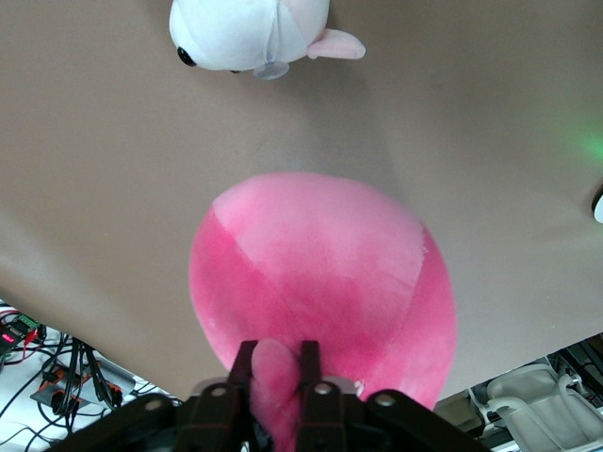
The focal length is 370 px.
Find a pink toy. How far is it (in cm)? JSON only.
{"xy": [302, 256], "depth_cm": 18.1}
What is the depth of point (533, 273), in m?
0.792
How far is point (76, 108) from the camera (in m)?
0.383
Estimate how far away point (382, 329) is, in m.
0.167
